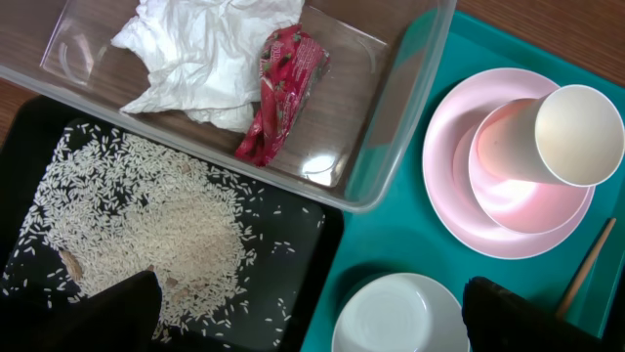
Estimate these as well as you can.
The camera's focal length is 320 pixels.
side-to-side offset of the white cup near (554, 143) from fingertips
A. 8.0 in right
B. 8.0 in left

A

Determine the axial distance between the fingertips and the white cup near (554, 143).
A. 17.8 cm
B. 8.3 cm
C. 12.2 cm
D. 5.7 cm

A

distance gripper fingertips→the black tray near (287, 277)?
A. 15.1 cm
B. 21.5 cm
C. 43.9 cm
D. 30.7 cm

B

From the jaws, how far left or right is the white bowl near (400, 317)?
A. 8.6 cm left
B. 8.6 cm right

B

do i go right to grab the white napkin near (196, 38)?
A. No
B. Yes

A

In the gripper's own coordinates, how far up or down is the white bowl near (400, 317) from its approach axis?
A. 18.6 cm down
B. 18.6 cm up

A

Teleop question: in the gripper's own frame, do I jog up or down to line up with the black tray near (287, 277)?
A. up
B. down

B

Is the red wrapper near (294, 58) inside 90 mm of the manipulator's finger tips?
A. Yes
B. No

B

